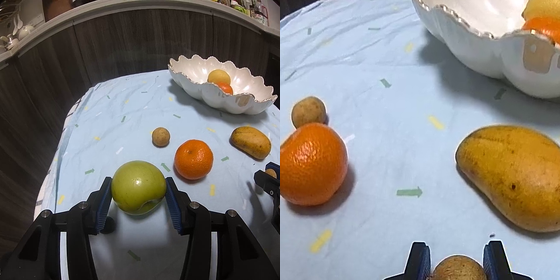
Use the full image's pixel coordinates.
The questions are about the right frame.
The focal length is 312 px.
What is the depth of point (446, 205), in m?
0.17
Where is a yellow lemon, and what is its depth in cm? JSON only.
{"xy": [557, 6], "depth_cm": 24.2}
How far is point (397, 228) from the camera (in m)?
0.16
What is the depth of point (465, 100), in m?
0.23
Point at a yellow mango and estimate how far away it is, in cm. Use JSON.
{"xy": [522, 178], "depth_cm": 14.1}
